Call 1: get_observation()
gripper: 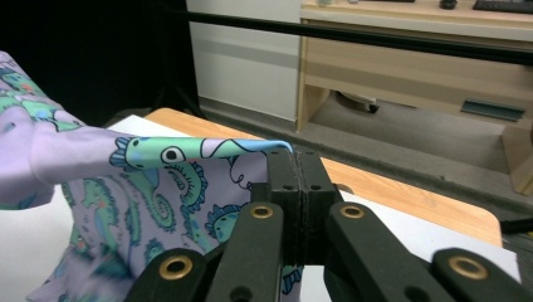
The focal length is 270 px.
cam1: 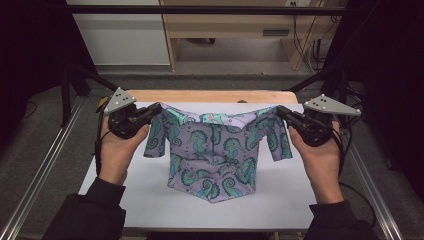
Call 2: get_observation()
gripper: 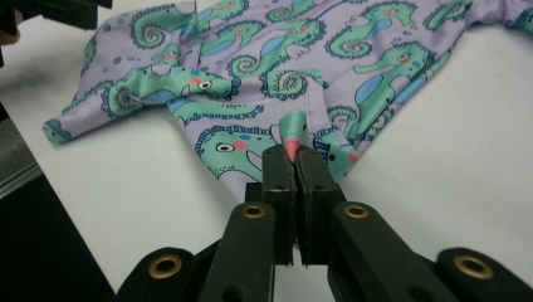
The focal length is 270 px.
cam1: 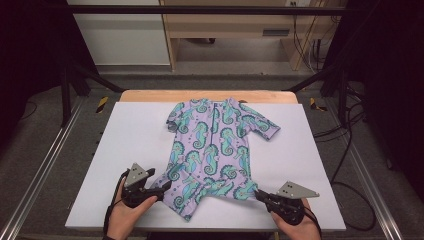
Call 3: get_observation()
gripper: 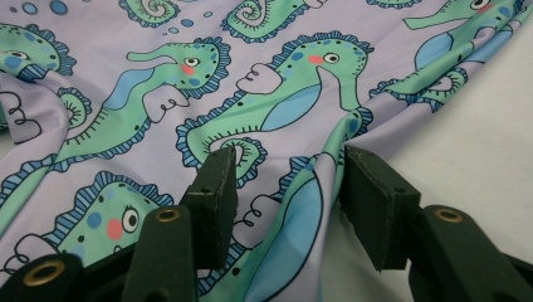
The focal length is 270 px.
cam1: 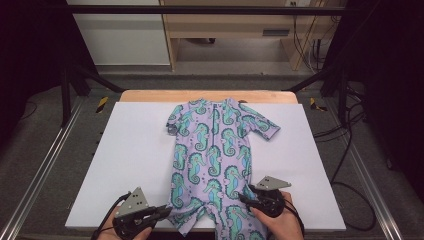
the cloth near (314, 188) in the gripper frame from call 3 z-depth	0.08m
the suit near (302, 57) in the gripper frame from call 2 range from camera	0.25m
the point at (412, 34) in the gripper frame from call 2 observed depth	0.24m
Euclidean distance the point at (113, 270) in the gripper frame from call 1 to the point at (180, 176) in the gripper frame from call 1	0.14m
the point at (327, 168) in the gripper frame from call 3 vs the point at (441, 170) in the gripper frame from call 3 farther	the point at (441, 170) in the gripper frame from call 3
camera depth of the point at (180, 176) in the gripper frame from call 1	0.15m
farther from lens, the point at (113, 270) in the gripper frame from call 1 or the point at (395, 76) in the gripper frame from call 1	the point at (395, 76) in the gripper frame from call 1
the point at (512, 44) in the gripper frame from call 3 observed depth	0.14m
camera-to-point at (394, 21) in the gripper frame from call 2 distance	0.27m
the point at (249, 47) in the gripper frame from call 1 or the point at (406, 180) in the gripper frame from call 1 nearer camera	the point at (406, 180) in the gripper frame from call 1
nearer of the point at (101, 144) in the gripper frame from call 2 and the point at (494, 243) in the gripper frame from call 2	the point at (494, 243) in the gripper frame from call 2
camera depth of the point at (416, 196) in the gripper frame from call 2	0.15m
